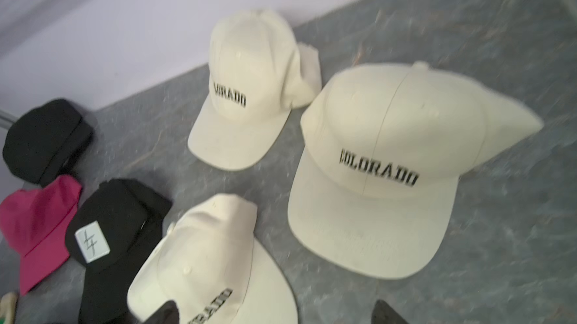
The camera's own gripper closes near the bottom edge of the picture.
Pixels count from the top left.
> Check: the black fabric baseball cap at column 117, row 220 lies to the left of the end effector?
yes
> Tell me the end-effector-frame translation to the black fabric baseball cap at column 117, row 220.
24.8 cm to the left; 10.7 cm down; 22.6 cm forward
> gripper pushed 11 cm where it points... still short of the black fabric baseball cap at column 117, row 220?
yes
